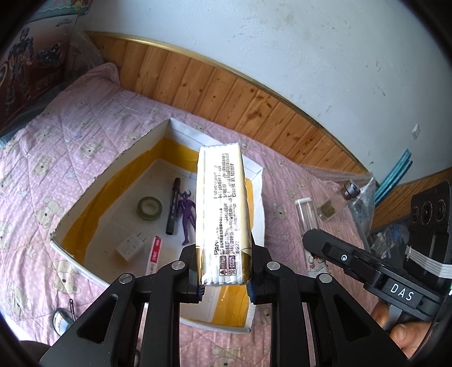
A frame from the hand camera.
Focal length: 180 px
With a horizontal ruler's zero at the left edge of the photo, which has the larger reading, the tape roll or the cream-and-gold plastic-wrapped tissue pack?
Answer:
The cream-and-gold plastic-wrapped tissue pack.
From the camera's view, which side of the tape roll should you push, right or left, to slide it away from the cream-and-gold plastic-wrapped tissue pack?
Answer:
Right.
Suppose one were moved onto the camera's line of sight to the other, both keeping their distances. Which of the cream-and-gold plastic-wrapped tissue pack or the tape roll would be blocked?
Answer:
The tape roll.
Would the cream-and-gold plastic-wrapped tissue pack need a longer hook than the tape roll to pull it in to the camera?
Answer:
No.
